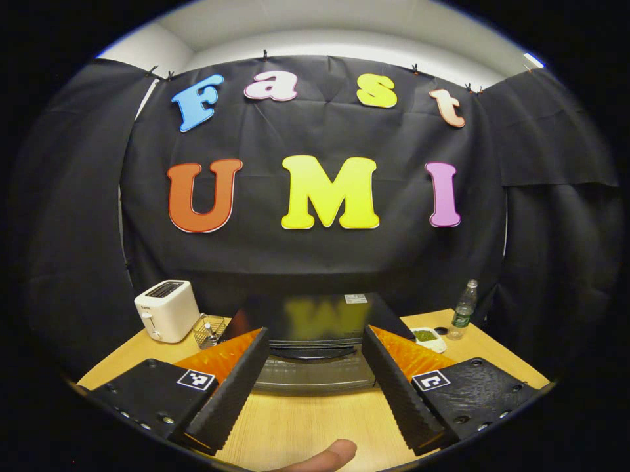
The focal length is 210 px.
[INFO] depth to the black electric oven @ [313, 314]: 37.7 cm
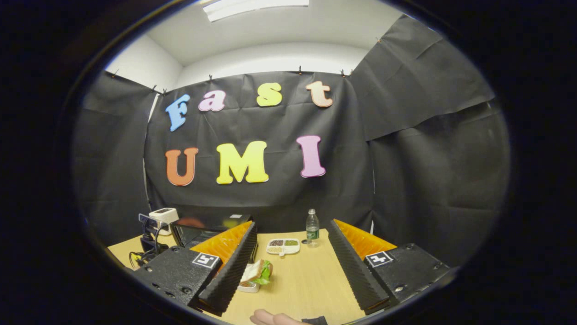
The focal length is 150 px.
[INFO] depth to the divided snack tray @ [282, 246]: 68.9 cm
